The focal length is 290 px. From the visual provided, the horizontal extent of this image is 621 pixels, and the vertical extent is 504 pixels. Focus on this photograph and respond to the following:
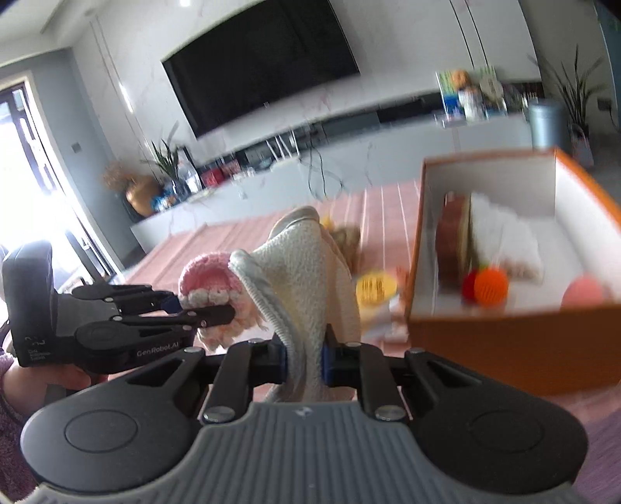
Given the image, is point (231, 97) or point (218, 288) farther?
point (231, 97)

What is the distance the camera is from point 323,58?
54.09 inches

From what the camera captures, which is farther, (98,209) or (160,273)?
(98,209)

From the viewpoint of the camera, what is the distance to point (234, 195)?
6.251 ft

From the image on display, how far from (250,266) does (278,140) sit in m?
1.887

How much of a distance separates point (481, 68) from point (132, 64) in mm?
2565

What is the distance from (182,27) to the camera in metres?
1.440

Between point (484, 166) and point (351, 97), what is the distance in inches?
59.30

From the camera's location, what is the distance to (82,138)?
2.016 m

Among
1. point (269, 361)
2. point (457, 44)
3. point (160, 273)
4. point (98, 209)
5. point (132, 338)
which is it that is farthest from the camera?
point (98, 209)

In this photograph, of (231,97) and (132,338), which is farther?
(231,97)

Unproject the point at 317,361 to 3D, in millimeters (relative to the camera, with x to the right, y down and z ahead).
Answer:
(4, 39, 109)

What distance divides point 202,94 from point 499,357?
209.4 cm

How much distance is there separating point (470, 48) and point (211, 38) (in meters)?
1.602

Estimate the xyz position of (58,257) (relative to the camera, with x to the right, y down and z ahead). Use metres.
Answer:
(-2.417, -0.031, 2.062)

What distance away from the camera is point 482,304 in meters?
0.269

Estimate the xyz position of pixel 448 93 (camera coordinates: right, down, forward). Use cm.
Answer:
(83.1, -98.8, 136.1)

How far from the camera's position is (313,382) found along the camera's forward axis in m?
0.108

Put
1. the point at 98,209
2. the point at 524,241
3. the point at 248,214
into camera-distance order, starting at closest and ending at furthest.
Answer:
the point at 524,241
the point at 248,214
the point at 98,209

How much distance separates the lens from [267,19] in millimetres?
1272

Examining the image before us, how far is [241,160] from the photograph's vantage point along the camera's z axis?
6.624ft

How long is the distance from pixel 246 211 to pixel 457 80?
1.598 meters

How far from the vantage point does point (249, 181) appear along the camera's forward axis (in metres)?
1.810
